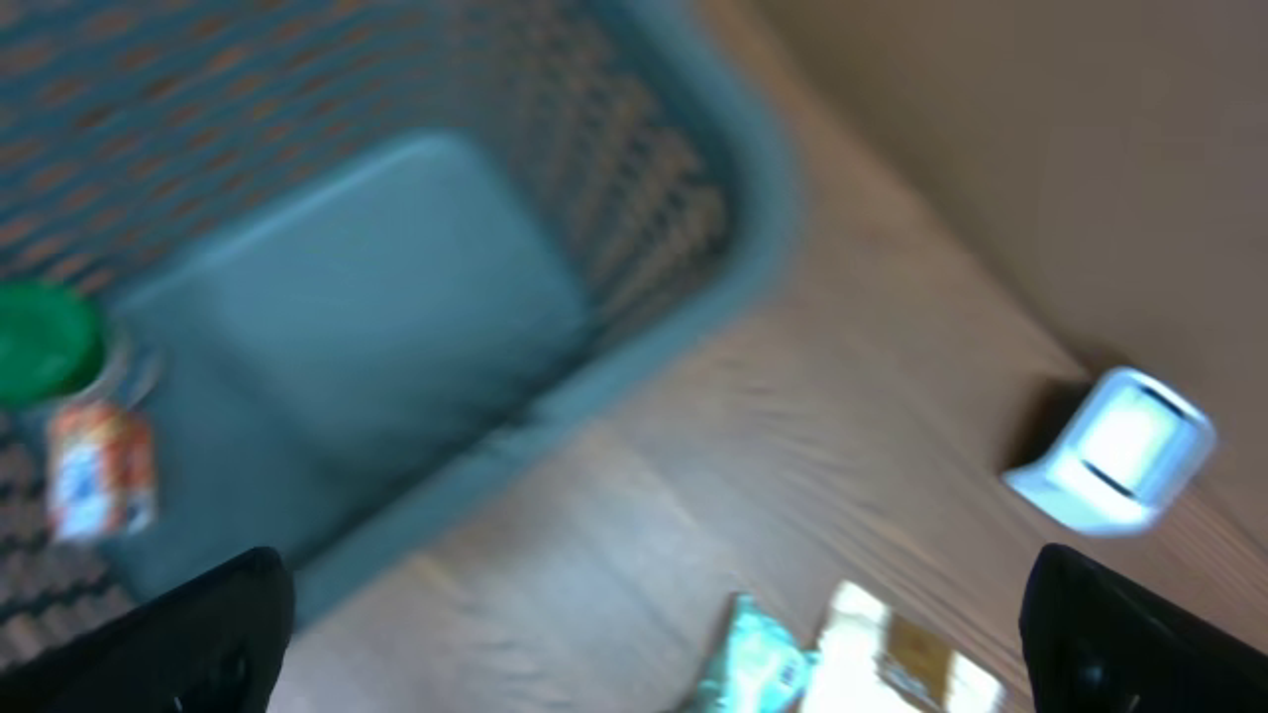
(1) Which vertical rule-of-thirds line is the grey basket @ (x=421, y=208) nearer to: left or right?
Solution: Left
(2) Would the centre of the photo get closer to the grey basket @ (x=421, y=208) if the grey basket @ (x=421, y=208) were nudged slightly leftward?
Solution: No
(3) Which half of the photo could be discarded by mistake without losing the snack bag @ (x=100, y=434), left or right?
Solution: Right
